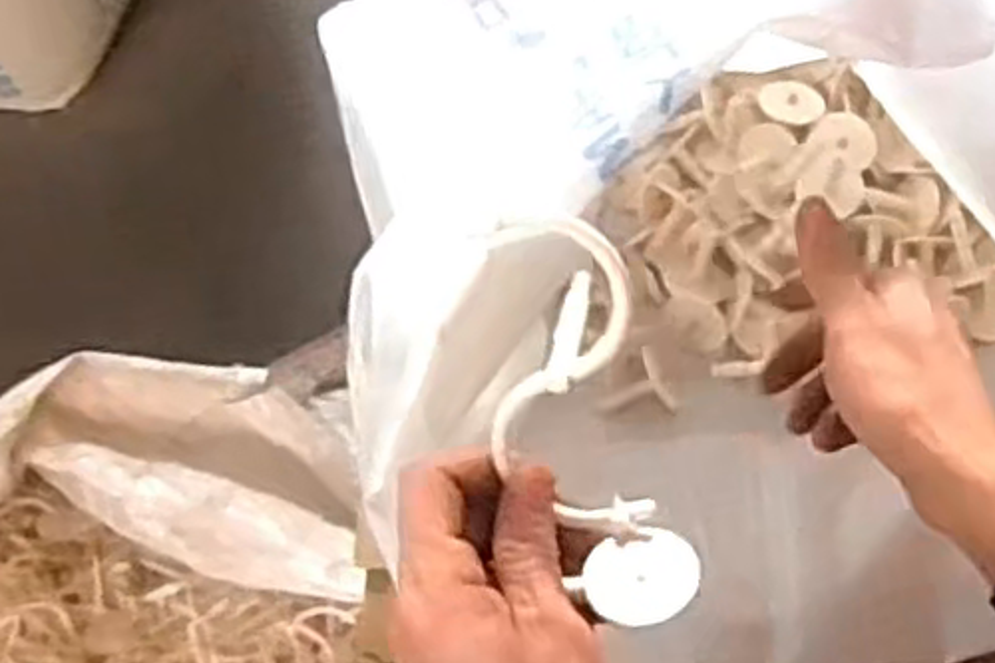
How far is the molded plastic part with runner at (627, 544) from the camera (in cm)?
40.8
